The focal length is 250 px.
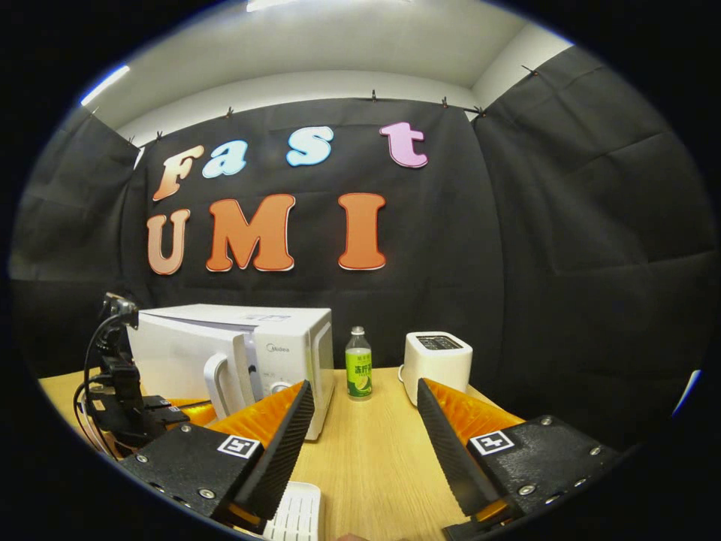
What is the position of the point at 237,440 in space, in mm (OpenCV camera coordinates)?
(-51, 79, 63)

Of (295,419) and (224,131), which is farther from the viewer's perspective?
(224,131)

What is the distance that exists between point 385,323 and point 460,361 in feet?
1.187

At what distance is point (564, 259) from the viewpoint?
54.5 cm

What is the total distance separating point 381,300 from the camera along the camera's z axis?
0.741 meters

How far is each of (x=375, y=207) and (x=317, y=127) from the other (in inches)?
18.78

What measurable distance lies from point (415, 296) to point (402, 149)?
0.617m

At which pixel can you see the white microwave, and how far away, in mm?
(269,349), 298 mm

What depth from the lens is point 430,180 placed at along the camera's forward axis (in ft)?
2.574

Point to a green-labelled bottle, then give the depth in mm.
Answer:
(358,364), 484 mm

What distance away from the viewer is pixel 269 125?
2.573 feet

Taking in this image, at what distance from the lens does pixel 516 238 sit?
710mm

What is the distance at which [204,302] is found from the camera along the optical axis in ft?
2.348

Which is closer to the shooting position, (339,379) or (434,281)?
(339,379)

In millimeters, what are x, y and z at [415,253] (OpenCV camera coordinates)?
(179, -63, 757)

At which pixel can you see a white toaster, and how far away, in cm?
(436, 364), 39.7 cm

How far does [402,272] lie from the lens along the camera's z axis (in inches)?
29.56

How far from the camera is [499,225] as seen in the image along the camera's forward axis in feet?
2.544

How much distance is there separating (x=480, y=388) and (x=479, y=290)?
16.81 inches

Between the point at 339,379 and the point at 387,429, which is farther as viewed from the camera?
the point at 339,379
